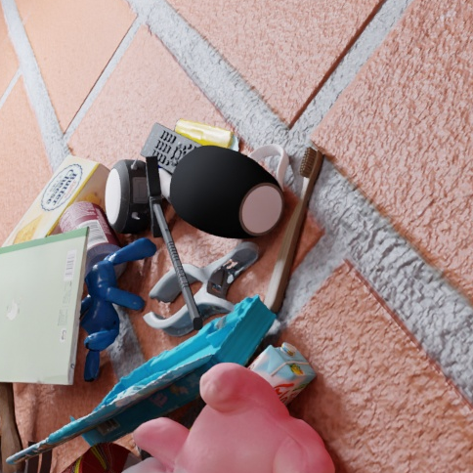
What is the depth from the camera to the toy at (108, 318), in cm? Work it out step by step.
Edge pixels: (123, 246), (94, 380)
Physical size across the line of sight ≈ 15.7 cm
Size in the image = sqrt((123 - 94)^2 + (380 - 246)^2) = 137 px
Focal length ≈ 900 px
Depth = focal length * physical size / size in the image = 900 * 15.7 / 137 = 103.1 cm
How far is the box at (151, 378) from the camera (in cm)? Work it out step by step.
Edge pixels: (15, 462), (265, 304)
Physical size across the line of sight ≈ 26.6 cm
Size in the image = sqrt((265 - 15)^2 + (462 - 304)^2) = 296 px
Depth = focal length * physical size / size in the image = 900 * 26.6 / 296 = 80.9 cm
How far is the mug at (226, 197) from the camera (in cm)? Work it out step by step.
Edge pixels: (169, 192), (282, 192)
Physical size across the line of sight ≈ 11.0 cm
Size in the image = 282 - 169 = 113 px
Depth = focal length * physical size / size in the image = 900 * 11.0 / 113 = 87.6 cm
